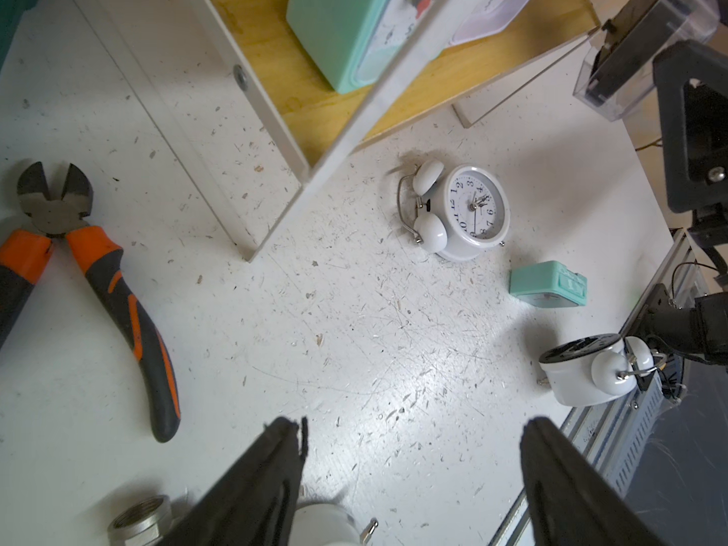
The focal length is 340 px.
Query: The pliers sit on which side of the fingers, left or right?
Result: left
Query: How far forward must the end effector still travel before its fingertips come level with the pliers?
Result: 8.2 cm
